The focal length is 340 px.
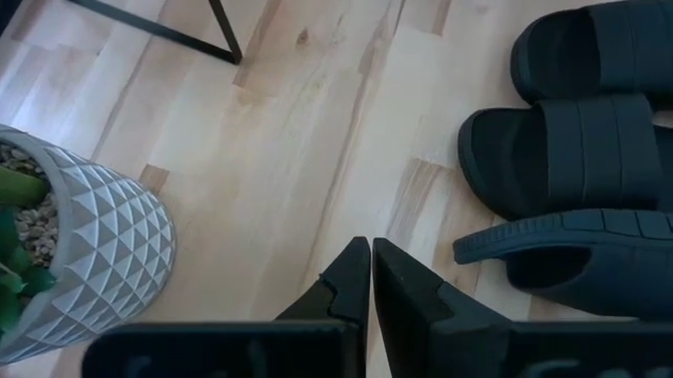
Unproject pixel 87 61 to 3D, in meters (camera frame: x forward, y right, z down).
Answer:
(0.320, -0.239, -0.125)

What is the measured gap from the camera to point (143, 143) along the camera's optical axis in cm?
30.4

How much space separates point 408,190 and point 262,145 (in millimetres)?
136

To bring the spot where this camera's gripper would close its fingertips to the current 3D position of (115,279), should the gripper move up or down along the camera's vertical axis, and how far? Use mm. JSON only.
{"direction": "down", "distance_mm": 32}

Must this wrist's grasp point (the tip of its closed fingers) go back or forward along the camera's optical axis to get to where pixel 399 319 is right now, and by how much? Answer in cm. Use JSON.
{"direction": "back", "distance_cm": 3.6}

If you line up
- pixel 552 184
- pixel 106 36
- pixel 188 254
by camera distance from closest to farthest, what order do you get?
pixel 552 184 → pixel 188 254 → pixel 106 36

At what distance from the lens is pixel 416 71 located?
1.059ft

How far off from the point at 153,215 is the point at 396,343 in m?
0.231

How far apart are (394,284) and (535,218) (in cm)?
17.4

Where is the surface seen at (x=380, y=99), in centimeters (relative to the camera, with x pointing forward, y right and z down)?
(31.7, 3.8, -8.7)

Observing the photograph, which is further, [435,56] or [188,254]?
[435,56]

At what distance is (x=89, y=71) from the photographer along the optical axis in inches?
12.51

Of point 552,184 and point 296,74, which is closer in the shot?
point 552,184

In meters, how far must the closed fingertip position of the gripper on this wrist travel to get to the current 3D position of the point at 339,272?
0.032

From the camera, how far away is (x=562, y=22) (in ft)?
0.981

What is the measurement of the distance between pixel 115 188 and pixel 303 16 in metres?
0.234

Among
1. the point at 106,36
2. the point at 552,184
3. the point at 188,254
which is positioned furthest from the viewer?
the point at 106,36

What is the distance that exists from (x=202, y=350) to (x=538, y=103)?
0.999 ft

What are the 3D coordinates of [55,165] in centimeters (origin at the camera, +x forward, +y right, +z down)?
(17.1, -14.4, -1.4)

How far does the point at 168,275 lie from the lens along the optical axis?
277 millimetres

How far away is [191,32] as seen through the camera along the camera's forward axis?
0.327 metres

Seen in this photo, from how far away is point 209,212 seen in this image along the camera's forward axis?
29.3 centimetres

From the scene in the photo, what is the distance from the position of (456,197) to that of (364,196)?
8.1 cm

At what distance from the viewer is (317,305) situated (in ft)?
0.208

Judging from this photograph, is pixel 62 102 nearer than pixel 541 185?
No

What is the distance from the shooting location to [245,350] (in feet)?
0.115

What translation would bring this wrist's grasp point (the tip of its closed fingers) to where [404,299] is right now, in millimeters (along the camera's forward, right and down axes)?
(-41, 3, 2)
